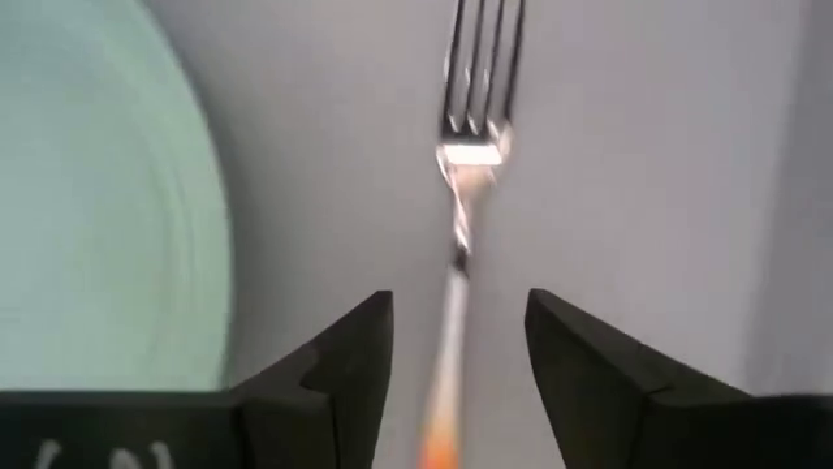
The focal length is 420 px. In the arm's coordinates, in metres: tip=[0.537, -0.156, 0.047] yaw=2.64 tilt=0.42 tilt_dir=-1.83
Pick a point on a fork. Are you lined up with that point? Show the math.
Fork: at (471, 143)
Going straight down, the gripper lands at: (462, 292)
Error right in the picture ≈ 0.003 m
Error up in the picture ≈ 0.054 m
Picture right, in the arm's axes = (cos(yaw), sin(yaw)) = (cos(2.64), sin(2.64)) = (-0.877, 0.481)
Picture up, in the arm's axes = (-sin(yaw), cos(yaw)) = (-0.481, -0.877)
Move = error right × picture right + error up × picture up = 0.003 × (-0.877, 0.481) + 0.054 × (-0.481, -0.877) = (-0.029, -0.046) m
New position = tip + move = (0.537, -0.156) + (-0.029, -0.046) = (0.508, -0.202) m
Distance to move = √((-0.029)² + (-0.046)²) = 0.054 m
Lined up (within 0.02 m)? 0.054 ≥ 0.02, so no
